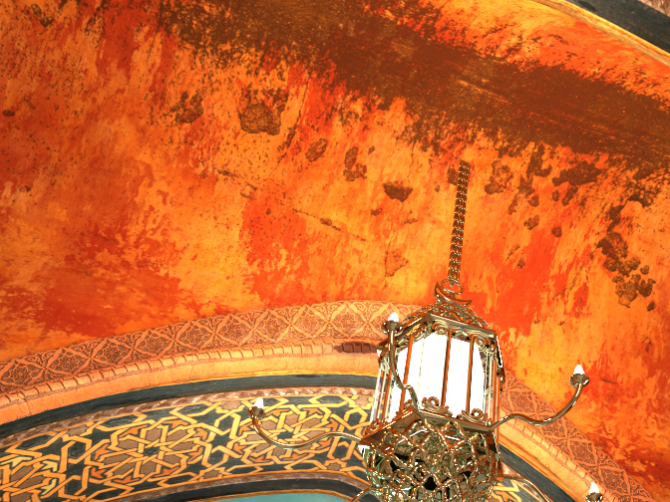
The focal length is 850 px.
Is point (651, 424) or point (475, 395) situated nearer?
point (475, 395)

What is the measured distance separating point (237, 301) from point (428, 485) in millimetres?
1786

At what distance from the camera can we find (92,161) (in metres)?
4.53

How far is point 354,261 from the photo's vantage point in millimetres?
4537

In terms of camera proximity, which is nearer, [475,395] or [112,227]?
[475,395]

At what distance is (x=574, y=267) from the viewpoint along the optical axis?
4610 mm

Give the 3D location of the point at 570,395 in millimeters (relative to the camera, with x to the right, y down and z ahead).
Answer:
(1287, 787, 4446)

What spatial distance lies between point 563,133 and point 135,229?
7.26ft

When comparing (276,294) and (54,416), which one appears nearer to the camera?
(54,416)

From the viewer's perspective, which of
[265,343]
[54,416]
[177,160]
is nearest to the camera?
[54,416]

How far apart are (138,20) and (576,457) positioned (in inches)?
122

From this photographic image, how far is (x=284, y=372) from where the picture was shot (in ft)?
14.0

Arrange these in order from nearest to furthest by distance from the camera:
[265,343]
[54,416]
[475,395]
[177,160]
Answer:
[475,395]
[54,416]
[265,343]
[177,160]

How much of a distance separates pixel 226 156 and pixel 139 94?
20.4 inches

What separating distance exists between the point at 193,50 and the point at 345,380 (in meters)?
1.82

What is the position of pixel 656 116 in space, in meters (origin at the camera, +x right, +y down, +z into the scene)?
(1.57, -0.67, 4.04)

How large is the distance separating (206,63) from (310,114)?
557mm

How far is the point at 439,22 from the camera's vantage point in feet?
12.8

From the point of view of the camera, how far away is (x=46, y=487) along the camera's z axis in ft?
13.9

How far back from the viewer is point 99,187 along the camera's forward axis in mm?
4501

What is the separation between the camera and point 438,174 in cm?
454

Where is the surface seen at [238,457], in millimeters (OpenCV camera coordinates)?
(-486, 1117, 4680)

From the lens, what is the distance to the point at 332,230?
15.0 ft
